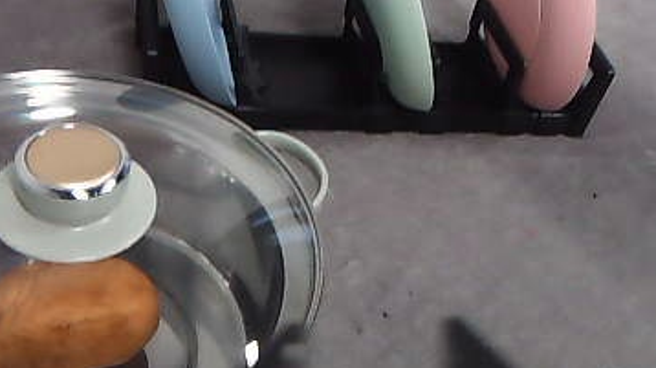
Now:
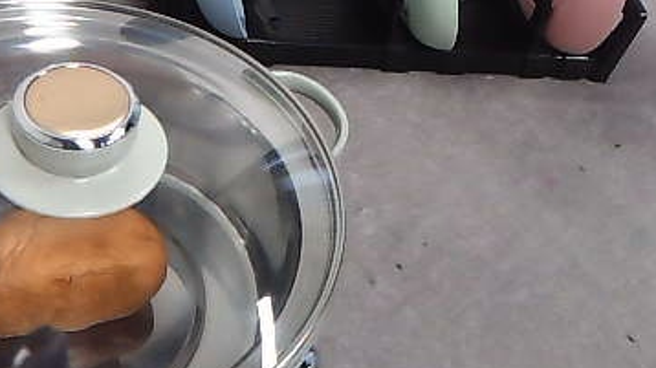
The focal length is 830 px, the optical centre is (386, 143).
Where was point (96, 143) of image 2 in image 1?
[90, 193]
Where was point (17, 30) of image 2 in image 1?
[20, 101]
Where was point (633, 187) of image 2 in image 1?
[610, 235]
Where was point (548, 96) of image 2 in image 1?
[526, 151]
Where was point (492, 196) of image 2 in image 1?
[473, 247]
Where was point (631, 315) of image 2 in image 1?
[612, 356]
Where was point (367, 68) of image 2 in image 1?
[352, 131]
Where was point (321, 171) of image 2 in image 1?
[302, 218]
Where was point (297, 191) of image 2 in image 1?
[280, 238]
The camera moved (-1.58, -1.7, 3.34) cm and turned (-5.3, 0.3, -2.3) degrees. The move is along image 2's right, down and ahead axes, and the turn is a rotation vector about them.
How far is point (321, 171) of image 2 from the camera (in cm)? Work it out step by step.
Same point in image 1: (302, 218)
Lens distortion: small
Without the rotation = (302, 218) rotated by (5.3, -0.3, 2.3) degrees = (297, 138)
Disparity in y = 138 - 171 = -33 px
Pixels from centre = 138 - 143 = -5 px
Depth = (focal length * move down - pixels from centre * move ahead) / disparity = (830 * (-1.7) - (-5) * 3.34) / (-33) = (-1411 - (-16.7)) / (-33) = -1394.3 / (-33) = 42.3 cm
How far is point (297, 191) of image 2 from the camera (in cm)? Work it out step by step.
Same point in image 1: (280, 238)
Lens distortion: small
Without the rotation = (280, 238) rotated by (5.3, -0.3, 2.3) degrees = (274, 156)
Disparity in y = 156 - 191 = -35 px
Pixels from centre = 156 - 143 = 13 px
Depth = (focal length * move down - pixels from centre * move ahead) / disparity = (830 * (-1.7) - 13 * 3.34) / (-35) = (-1411 - 43.42) / (-35) = -1454.42 / (-35) = 41.6 cm
